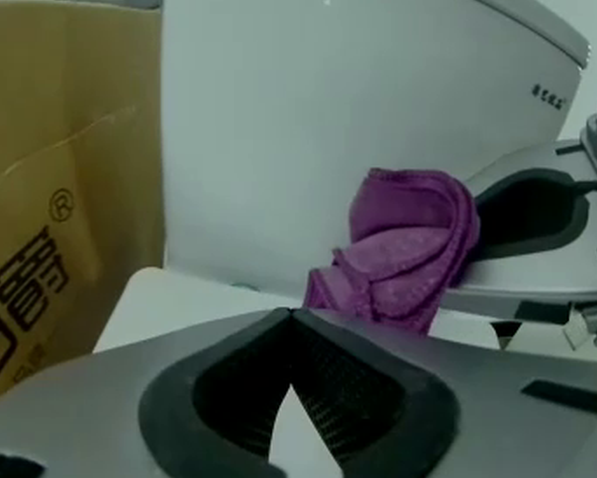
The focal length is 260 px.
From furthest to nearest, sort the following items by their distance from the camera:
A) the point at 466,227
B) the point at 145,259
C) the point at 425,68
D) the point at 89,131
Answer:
1. the point at 145,259
2. the point at 89,131
3. the point at 425,68
4. the point at 466,227

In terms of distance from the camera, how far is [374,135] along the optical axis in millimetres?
181

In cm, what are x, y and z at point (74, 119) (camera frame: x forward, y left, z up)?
(19.0, 22.1, 10.7)

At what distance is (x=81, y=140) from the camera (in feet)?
0.694

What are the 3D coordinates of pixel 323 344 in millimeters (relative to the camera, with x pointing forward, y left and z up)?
(91, -9, -37)

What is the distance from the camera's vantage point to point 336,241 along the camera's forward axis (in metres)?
0.246

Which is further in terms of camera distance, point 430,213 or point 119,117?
point 119,117

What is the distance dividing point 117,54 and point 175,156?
6.60 inches

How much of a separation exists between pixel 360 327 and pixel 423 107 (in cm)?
15.8

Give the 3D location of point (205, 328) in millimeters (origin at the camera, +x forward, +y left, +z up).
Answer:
(93, 33, -33)

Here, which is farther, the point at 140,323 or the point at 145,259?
the point at 145,259

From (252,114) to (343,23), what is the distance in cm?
8.9

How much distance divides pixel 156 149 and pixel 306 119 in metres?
0.321

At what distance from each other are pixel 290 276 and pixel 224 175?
0.409 feet

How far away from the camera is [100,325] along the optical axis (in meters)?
0.318

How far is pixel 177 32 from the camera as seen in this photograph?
0.136 m

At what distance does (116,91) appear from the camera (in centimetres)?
23.7

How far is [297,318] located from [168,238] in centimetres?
20.9

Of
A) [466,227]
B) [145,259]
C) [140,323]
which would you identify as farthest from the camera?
[145,259]

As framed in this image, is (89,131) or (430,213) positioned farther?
(89,131)

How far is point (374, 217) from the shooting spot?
0.413ft

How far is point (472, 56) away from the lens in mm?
139

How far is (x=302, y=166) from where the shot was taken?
0.656ft
